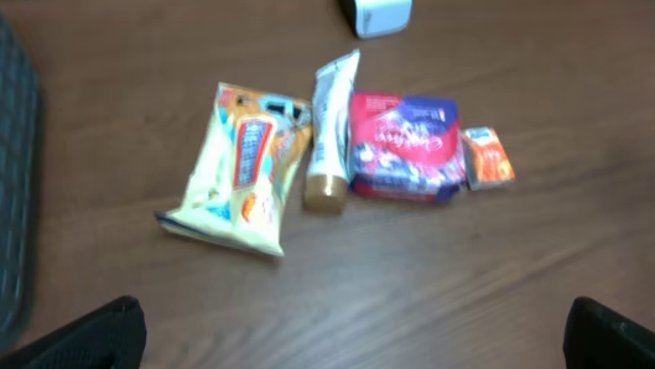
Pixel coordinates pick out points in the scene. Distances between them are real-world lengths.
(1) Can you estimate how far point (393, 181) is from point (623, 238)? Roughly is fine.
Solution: 30 centimetres or so.
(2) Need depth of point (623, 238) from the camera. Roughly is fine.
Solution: Around 48 centimetres.
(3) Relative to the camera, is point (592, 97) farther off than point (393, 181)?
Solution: yes
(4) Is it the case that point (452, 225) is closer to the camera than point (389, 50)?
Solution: yes
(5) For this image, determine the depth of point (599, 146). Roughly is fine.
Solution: 54 centimetres, roughly.
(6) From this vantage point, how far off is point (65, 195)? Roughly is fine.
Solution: Close to 46 centimetres.
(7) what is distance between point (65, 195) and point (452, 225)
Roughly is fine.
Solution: About 44 centimetres apart.
